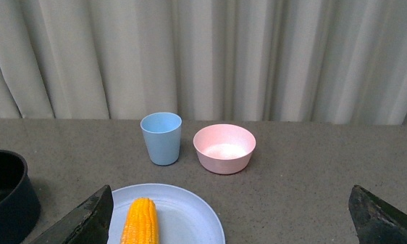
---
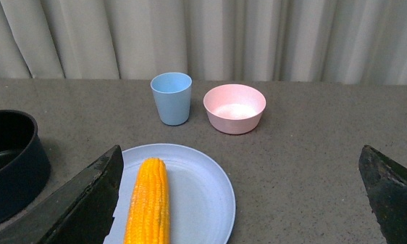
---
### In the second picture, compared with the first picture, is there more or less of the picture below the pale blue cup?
more

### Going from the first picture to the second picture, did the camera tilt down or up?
down

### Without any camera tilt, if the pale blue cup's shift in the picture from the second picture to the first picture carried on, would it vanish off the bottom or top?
bottom

